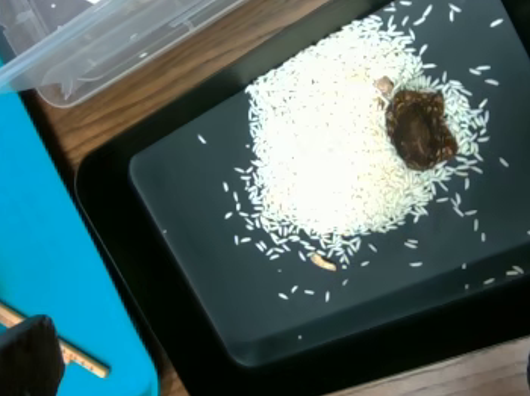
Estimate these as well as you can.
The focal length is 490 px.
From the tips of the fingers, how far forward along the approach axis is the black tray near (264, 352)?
About 17.7 centimetres.
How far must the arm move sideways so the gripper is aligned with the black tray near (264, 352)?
Should be 2.0 centimetres left.
